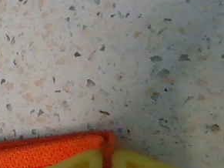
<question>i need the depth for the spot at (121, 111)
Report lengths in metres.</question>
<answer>0.097 metres.</answer>
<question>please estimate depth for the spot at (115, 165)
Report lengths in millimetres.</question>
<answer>80 millimetres.</answer>
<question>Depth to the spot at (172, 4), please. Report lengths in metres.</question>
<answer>0.088 metres.</answer>
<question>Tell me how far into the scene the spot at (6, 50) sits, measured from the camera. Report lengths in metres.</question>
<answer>0.102 metres.</answer>
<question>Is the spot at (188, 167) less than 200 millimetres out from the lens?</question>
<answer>Yes.</answer>
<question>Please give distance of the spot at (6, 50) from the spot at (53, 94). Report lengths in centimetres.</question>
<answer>2.3 centimetres.</answer>
